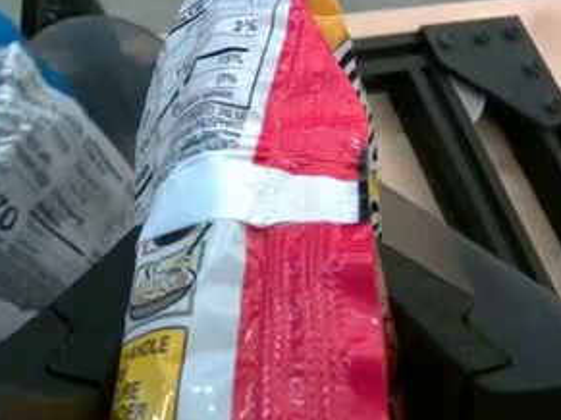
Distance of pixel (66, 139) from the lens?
It's about 12.9 centimeters away.

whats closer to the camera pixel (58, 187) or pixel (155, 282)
That's pixel (155, 282).

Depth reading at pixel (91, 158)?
It's roughly 13.5 centimeters from the lens.

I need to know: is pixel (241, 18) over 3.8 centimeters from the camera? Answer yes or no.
Yes.

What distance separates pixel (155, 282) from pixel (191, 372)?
Best guess: 1.2 centimeters.

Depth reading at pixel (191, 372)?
I'd say 6.5 centimeters.

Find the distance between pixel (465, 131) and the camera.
That's 28.7 centimeters.

